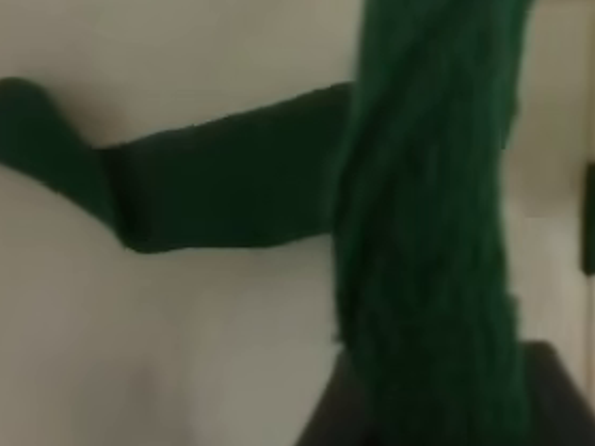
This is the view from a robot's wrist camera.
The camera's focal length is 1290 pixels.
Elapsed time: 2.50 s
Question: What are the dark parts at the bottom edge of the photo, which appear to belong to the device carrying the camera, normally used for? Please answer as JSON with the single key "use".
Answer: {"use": "gripping and holding objects"}

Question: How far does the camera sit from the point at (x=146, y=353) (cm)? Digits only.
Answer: 41.2

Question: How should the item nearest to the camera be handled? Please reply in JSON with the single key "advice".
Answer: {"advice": "Hold it gently but securely, and avoid letting it snag or twist, as it appears soft and flexible."}

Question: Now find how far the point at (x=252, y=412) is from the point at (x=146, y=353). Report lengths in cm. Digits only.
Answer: 3.8

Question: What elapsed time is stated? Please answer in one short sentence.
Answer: The stated elapsed time is 2.50 s.

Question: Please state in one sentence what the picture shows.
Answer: The picture shows a blurry close view of a dark green, fabric-like length hanging in front of the camera, with a flat, folded dark green strip behind it against a pale surface.

